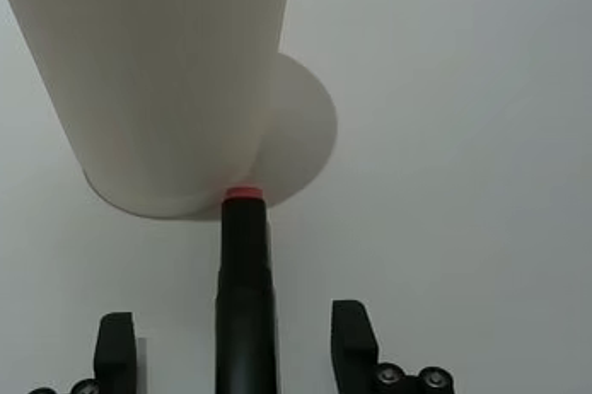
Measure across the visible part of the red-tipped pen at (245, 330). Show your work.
Actual size ≈ 1.5 cm
Edges: (215, 330), (275, 330)
Apparent size = 275 − 215 = 60 px
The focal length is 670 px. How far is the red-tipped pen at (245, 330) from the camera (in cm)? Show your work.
Distance from the camera = focal length × actual size / apparent size = 670 × 1.5 / 60 = 16.8 cm
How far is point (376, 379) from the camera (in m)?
0.148
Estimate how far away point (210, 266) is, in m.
0.201
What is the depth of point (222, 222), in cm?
19.5
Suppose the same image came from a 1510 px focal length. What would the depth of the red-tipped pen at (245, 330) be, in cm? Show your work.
Distance from the camera = focal length × actual size / apparent size = 1510 × 1.5 / 60 = 37.8 cm
